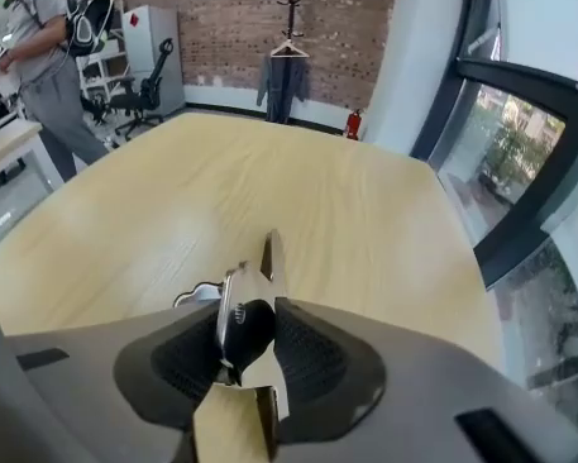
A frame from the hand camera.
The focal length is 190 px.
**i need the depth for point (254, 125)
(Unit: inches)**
15.2in

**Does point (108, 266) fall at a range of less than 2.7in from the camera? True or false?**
False

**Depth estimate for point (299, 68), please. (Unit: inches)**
64.8in

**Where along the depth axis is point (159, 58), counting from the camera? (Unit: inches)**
48.4in

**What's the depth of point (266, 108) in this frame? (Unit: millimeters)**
2104mm

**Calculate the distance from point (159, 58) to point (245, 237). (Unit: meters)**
2.454m

